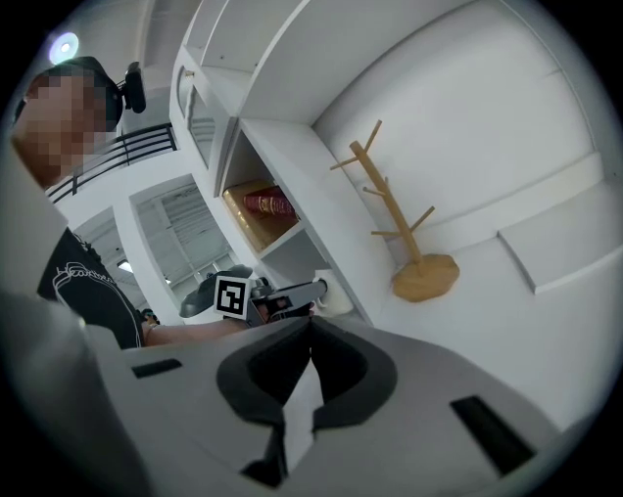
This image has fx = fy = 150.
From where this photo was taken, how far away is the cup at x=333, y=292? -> 28.0 cm
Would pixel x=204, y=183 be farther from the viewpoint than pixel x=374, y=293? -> yes
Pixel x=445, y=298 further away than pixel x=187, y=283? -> no
